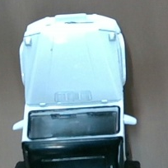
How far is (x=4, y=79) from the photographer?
0.591 ft

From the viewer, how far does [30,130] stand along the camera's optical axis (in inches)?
5.68

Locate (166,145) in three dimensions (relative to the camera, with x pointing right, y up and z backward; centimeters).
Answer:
(4.8, -3.5, -18.5)

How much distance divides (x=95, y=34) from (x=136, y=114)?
55 millimetres

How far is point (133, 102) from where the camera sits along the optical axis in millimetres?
180

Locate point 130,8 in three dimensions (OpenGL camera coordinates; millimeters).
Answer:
(25, 40, -168)

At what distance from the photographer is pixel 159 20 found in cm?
16.8

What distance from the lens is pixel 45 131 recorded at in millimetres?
143

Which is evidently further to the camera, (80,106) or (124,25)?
(124,25)

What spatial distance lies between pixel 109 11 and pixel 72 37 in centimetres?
2.9

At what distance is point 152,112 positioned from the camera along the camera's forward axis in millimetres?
181

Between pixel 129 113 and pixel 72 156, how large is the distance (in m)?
0.054

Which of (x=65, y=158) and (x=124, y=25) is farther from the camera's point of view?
(x=124, y=25)

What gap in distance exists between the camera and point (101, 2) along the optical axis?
168 millimetres

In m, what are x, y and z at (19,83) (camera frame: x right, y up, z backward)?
(-0.036, 0.000, -0.180)

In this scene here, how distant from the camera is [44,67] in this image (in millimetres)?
152

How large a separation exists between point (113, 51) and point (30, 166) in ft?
0.212

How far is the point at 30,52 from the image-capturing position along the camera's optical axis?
0.510 feet

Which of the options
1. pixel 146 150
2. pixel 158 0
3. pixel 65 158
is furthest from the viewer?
pixel 146 150

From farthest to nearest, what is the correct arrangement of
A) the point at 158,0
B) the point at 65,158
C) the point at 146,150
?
the point at 146,150
the point at 158,0
the point at 65,158

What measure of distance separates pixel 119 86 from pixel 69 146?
37mm

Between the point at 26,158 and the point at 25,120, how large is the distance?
0.054ft
